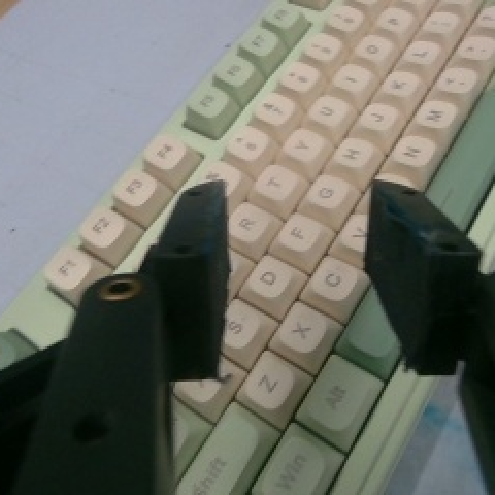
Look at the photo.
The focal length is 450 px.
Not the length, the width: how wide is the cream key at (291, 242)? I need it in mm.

17 mm

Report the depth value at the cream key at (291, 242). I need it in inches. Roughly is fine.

6 in

